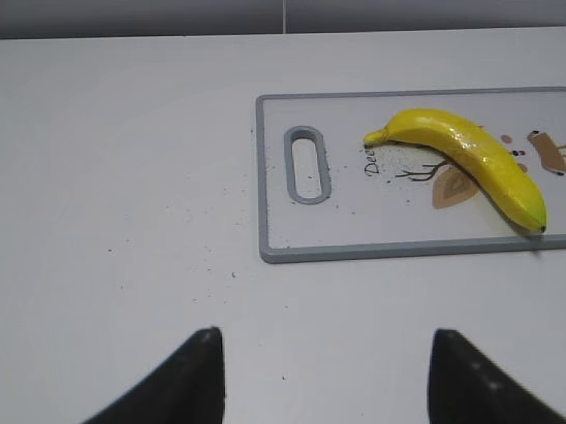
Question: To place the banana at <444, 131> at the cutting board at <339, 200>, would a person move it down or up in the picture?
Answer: down

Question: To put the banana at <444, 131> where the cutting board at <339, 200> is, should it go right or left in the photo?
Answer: left

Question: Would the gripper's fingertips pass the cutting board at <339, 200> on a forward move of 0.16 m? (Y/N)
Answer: N

